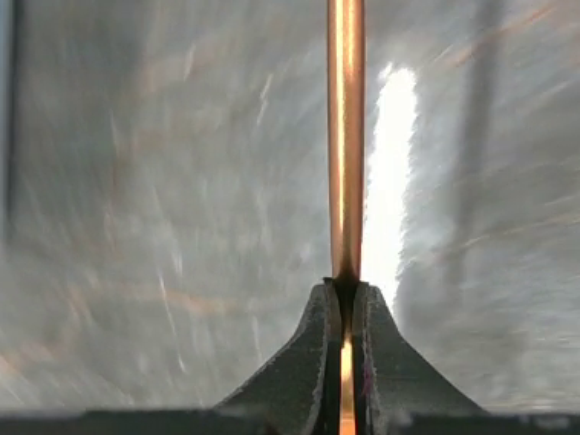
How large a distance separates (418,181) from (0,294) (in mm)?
216

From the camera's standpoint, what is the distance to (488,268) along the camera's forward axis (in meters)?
0.206

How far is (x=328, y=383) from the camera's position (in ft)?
0.290

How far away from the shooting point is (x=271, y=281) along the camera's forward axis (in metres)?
0.244

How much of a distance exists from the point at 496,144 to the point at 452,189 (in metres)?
0.022

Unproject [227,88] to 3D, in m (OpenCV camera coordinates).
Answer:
(-0.023, -0.049, 0.232)

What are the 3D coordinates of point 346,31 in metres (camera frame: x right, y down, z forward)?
(0.012, -0.039, 0.126)

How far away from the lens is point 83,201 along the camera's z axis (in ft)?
0.897

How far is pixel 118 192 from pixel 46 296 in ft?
0.233

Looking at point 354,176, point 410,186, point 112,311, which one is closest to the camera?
point 354,176

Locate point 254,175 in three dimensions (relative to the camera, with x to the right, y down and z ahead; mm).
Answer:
(-13, -16, 236)

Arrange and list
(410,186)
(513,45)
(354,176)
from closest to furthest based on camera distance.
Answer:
(354,176)
(513,45)
(410,186)

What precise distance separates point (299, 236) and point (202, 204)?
0.043 meters

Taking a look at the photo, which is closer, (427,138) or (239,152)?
(427,138)

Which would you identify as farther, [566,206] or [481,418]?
[566,206]

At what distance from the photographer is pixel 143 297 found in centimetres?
27.3

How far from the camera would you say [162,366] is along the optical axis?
27.8 cm

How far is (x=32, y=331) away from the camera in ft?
1.003

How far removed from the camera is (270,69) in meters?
0.223

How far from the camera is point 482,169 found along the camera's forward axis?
7.84 inches

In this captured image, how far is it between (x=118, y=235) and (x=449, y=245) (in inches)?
5.66

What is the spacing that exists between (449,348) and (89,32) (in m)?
0.190

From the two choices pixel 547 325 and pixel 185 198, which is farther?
pixel 185 198
